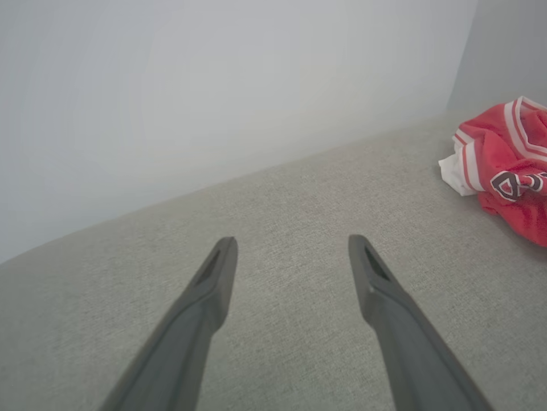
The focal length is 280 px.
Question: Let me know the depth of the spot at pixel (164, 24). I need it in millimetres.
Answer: 388 mm

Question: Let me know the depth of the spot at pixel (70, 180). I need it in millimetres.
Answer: 467 mm

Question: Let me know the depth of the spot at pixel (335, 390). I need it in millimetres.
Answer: 196 mm

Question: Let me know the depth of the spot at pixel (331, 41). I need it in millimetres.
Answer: 477 mm

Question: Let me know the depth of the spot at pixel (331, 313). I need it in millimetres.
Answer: 234 mm

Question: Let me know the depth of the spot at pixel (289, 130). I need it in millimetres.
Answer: 550 mm

